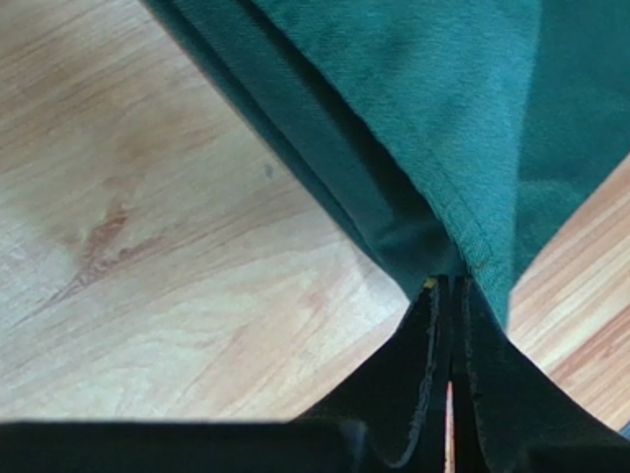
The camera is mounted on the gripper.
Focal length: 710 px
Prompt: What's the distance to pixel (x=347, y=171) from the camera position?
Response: About 6.2 in from the camera.

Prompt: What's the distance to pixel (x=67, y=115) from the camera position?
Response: About 5.4 in from the camera.

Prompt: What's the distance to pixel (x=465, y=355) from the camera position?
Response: About 3.9 in from the camera.

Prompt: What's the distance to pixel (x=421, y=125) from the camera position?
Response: About 6.2 in from the camera.

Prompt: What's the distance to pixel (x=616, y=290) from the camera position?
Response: About 9.3 in from the camera.

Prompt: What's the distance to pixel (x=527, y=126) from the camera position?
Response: About 7.0 in from the camera.

